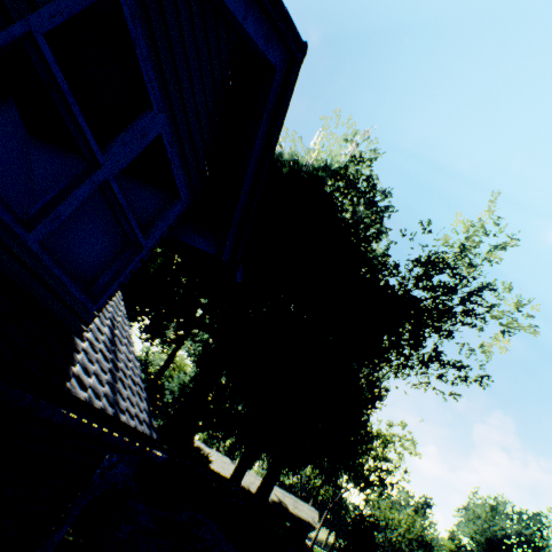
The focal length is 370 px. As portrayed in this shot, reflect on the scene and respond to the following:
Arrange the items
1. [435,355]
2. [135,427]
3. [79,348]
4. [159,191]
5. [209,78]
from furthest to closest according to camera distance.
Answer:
[435,355] → [159,191] → [135,427] → [209,78] → [79,348]

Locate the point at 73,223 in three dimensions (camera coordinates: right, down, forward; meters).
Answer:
(-2.06, -0.51, 3.80)

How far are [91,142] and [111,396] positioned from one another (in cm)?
222

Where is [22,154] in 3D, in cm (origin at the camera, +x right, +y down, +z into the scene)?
(-427, -203, 637)

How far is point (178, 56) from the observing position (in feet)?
9.88

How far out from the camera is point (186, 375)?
4473 centimetres

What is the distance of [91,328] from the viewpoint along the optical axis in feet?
11.8

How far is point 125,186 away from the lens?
13.4 feet

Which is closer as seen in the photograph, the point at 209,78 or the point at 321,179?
the point at 209,78

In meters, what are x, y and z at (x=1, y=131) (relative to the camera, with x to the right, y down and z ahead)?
(-4.83, -2.52, 6.70)

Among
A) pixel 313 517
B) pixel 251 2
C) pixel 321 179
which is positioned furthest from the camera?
pixel 313 517

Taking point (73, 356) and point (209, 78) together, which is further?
point (209, 78)

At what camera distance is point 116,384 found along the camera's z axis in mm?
3673

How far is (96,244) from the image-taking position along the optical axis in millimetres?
3656

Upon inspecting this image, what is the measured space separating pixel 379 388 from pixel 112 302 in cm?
3783

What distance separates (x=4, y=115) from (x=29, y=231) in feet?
20.6

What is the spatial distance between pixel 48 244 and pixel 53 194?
140cm

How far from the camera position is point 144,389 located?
4773mm

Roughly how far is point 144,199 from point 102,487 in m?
3.04

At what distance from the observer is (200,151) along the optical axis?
12.4 ft

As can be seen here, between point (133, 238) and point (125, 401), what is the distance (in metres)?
1.71

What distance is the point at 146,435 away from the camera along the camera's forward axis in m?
4.10

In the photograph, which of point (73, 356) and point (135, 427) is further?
point (135, 427)
